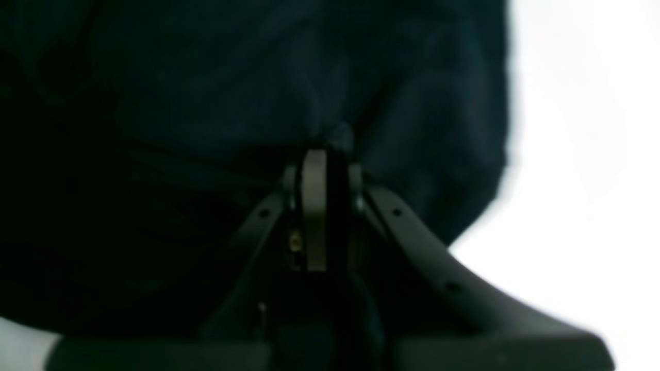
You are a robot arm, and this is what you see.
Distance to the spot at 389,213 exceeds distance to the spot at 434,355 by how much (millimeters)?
It's 45 mm farther away.
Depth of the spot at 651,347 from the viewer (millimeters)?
About 197 mm from the camera.
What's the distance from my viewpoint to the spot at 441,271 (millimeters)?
Roughly 60 mm from the viewpoint.
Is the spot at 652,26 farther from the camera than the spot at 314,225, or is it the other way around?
Looks like the spot at 652,26.
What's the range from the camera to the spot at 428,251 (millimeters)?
It's about 67 mm away.
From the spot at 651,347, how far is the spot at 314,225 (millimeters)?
Approximately 276 mm.
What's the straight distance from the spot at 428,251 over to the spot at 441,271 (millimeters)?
Roughly 7 mm.
